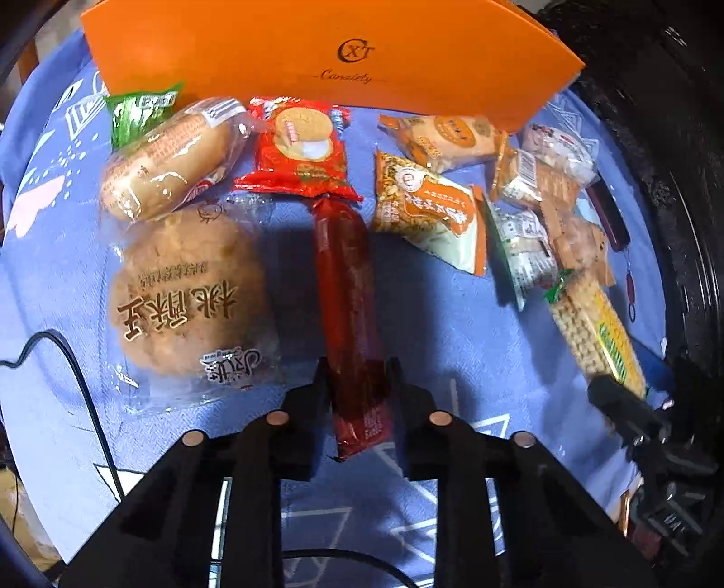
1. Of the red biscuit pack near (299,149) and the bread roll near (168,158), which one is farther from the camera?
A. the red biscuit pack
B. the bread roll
A
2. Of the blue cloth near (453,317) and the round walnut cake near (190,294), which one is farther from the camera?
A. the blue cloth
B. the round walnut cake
A
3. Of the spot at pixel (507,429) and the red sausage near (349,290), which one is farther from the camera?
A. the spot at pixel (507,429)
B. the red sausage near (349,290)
A
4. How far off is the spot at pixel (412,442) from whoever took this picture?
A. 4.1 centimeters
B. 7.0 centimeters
B
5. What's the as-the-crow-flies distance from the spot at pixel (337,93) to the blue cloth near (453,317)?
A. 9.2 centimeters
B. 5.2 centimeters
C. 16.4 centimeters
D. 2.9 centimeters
C
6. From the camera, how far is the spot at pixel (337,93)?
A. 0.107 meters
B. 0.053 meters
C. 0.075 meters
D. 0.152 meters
D
